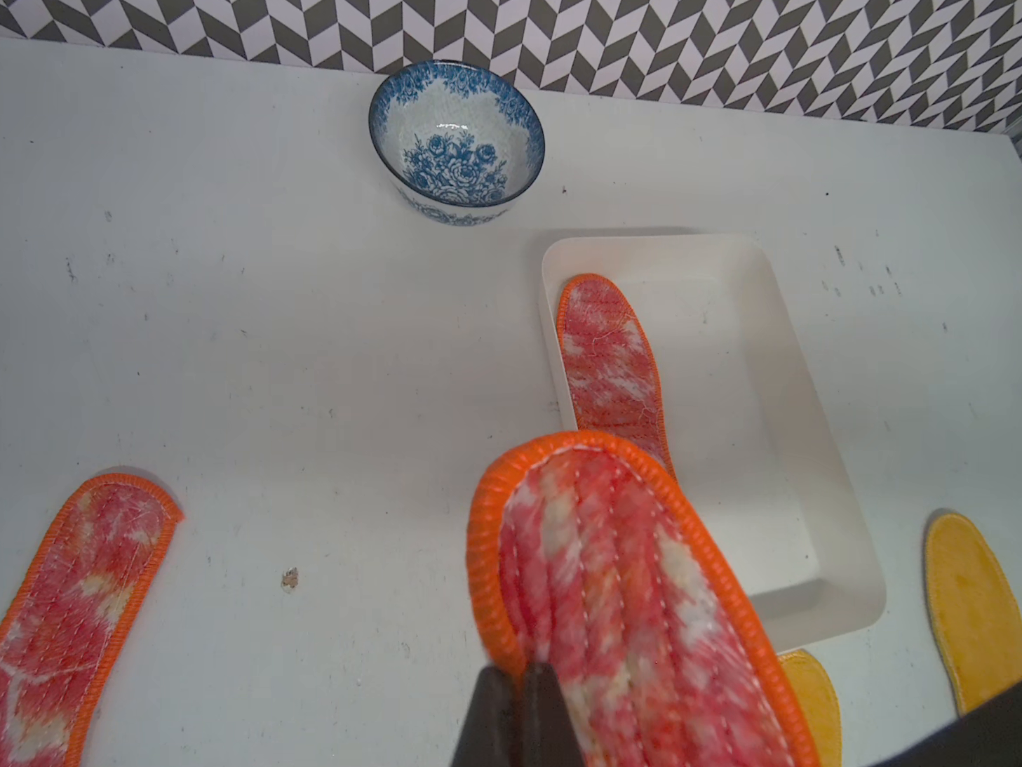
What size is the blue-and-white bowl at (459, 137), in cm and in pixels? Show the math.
Real size: about 13.8 cm
Edges: (418, 63), (501, 214)
Apparent size = sqrt((501 - 418)^2 + (214 - 63)^2) = 172 px
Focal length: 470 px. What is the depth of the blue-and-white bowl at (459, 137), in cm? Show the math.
Distance = focal length * real size / apparent size = 470 * 13.8 / 172 = 37.7 cm
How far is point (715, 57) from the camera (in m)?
0.445
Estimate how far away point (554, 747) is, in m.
0.065
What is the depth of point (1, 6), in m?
0.339
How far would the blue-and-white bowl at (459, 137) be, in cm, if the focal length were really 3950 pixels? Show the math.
Distance = focal length * real size / apparent size = 3950 * 13.8 / 172 = 316.9 cm
